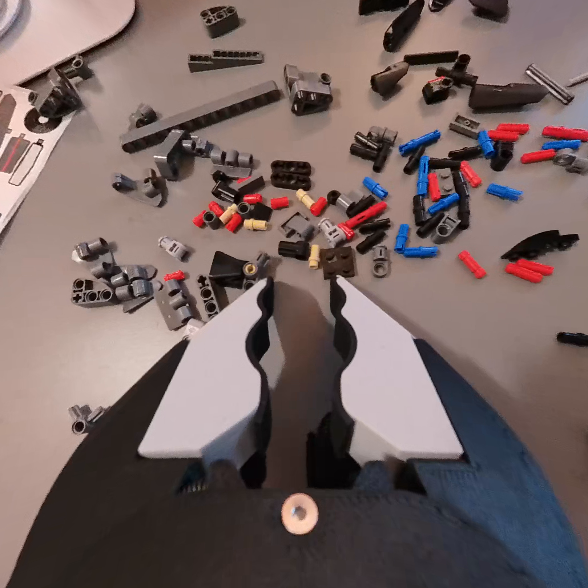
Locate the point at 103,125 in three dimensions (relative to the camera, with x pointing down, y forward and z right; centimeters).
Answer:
(-10.9, 20.4, -12.5)

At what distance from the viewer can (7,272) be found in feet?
0.59

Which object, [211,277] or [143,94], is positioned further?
[143,94]

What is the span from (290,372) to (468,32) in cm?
23.4

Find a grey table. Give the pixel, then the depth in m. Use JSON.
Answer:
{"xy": [444, 339], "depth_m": 0.139}

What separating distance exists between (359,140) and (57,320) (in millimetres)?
199

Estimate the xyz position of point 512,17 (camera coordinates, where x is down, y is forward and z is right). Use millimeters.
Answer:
(-170, 189, 136)

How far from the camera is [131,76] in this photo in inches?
8.40

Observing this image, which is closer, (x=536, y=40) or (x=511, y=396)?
(x=511, y=396)

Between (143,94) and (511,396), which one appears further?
(143,94)

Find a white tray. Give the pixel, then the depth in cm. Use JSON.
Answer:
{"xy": [47, 11], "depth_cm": 23.7}

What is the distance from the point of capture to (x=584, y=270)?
0.14 meters

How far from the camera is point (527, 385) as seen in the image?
129 millimetres

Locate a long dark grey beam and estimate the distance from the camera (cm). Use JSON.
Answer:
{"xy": [202, 120], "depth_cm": 19.0}

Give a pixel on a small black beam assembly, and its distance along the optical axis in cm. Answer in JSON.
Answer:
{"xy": [225, 275], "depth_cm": 15.6}

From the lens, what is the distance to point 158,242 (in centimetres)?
17.4

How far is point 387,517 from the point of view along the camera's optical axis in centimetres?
4.6

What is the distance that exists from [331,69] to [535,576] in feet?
0.79

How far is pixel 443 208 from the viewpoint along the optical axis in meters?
0.15

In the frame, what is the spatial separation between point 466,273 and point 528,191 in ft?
0.19

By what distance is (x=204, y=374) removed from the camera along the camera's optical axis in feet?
0.26
